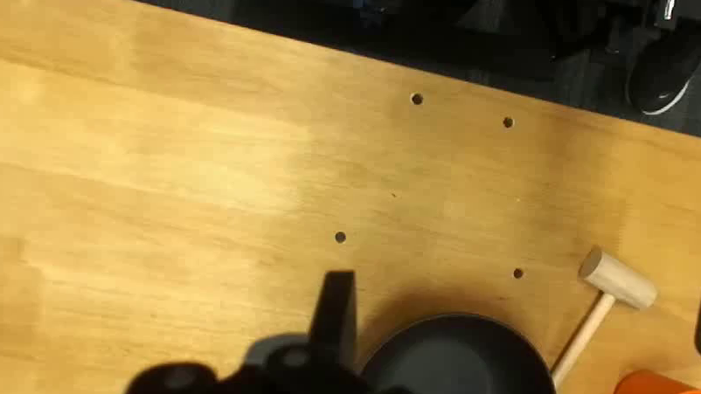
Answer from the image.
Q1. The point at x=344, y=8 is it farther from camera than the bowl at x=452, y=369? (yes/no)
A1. Yes

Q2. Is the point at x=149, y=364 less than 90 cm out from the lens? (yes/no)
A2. Yes

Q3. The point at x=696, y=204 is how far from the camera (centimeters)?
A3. 55.4 cm

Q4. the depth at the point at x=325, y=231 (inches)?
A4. 21.5 in

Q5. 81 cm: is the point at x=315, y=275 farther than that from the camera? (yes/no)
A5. No

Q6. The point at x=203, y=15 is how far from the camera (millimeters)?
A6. 1238 mm

